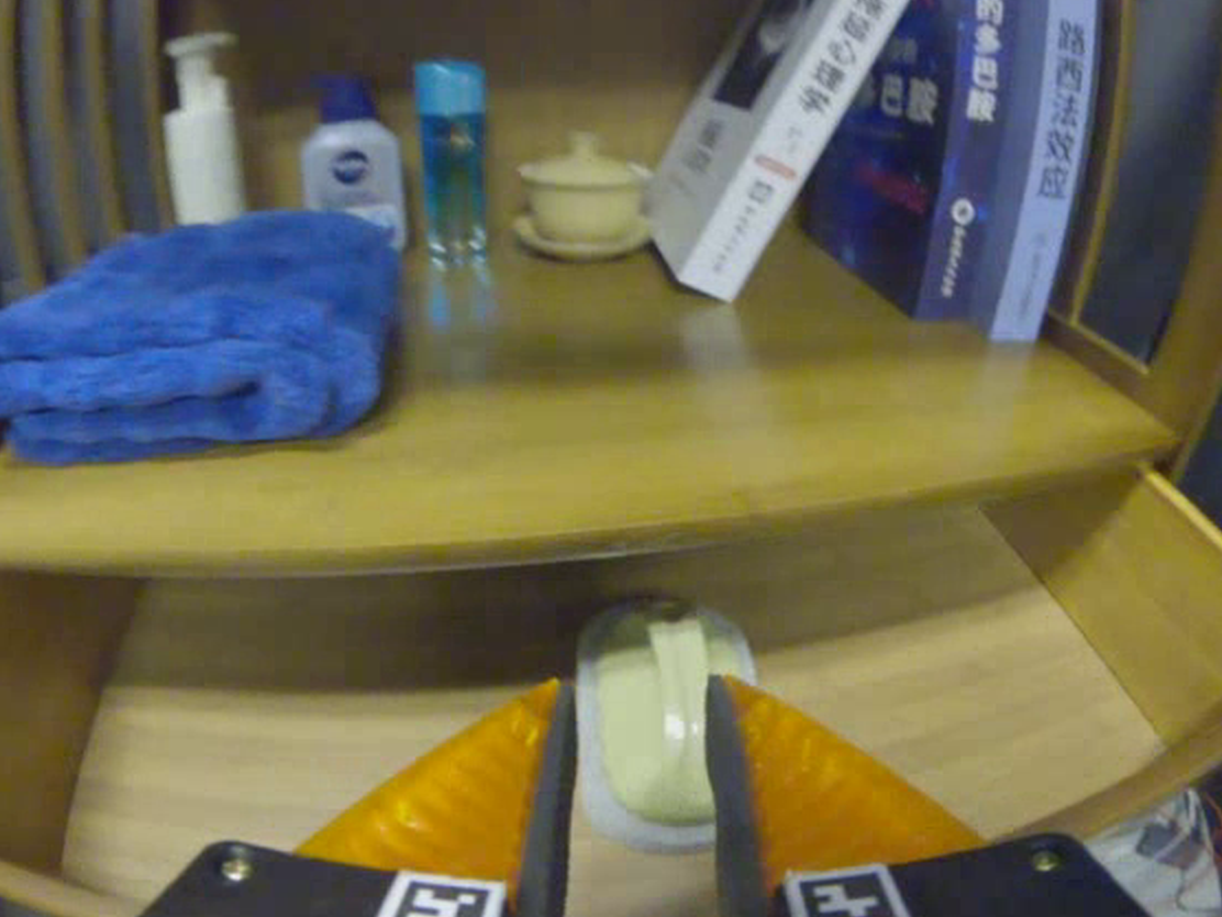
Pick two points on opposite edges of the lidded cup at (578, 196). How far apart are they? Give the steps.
True size ≈ 7.4 cm
Edge pixels: (521, 196), (645, 196)
Size in pixels = 645 − 521 = 124 px
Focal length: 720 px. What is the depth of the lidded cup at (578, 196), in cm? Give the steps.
Distance from the camera = focal length × true size / size in pixels = 720 × 7.4 / 124 = 43.0 cm
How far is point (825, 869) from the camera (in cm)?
7.0
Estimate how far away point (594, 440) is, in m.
0.26
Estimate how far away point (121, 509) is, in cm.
20.9
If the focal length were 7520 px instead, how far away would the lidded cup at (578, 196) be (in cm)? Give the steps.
Distance from the camera = focal length × true size / size in pixels = 7520 × 7.4 / 124 = 448.8 cm
